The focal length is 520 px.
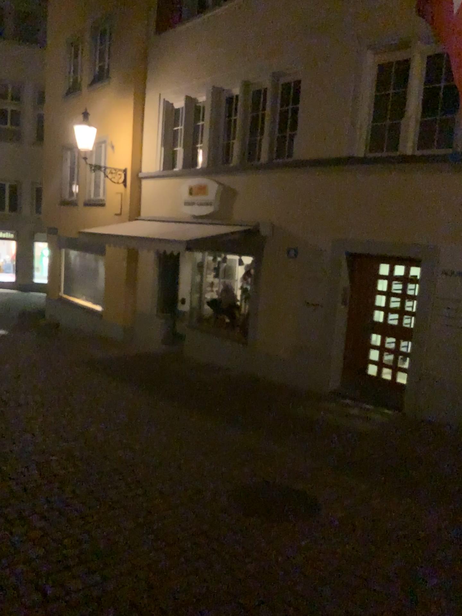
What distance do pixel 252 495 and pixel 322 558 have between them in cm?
93

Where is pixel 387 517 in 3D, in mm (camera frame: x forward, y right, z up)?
(3832, 1166, -1602)

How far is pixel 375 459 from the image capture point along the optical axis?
500 cm

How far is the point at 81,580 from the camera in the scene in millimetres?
2775

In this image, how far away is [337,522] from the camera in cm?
369

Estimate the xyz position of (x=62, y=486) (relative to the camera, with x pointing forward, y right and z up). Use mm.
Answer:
(3922, -1271, -1403)

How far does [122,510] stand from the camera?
3607mm

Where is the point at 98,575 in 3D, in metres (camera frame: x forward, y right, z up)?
(2.83, -0.72, -1.50)

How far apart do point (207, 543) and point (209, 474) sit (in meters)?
1.14

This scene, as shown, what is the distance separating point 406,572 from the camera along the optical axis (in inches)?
123

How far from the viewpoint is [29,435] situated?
499 cm

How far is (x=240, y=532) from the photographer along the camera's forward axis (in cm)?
344

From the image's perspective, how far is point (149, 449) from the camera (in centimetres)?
485

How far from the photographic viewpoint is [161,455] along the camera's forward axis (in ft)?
15.6
